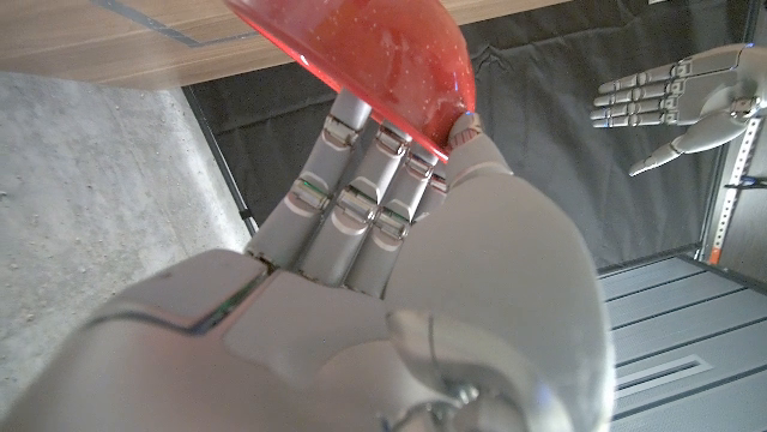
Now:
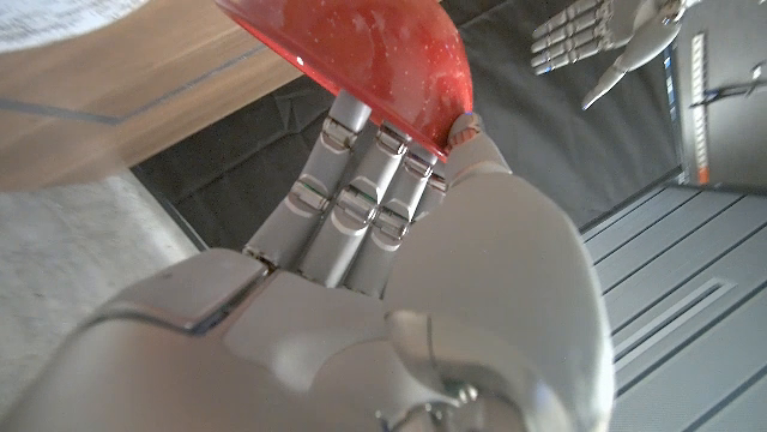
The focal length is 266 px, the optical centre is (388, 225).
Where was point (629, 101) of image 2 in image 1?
[673, 168]
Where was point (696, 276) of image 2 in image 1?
[678, 349]
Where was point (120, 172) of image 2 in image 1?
[172, 88]
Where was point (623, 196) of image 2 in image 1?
[636, 255]
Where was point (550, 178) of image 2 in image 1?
[573, 217]
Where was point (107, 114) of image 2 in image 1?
[191, 37]
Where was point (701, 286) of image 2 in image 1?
[679, 359]
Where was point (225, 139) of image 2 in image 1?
[278, 86]
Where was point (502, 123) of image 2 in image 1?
[545, 150]
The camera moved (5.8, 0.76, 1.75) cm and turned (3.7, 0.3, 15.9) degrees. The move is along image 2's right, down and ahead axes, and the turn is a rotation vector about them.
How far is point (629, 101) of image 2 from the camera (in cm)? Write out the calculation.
Same point in image 1: (673, 168)
Lens distortion: small, but non-square pixels can throw off triangulation
Depth ≈ 90.4 cm
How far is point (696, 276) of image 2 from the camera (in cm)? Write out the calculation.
Same point in image 1: (678, 349)
Lens distortion: small, but non-square pixels can throw off triangulation
Depth ≈ 140.7 cm
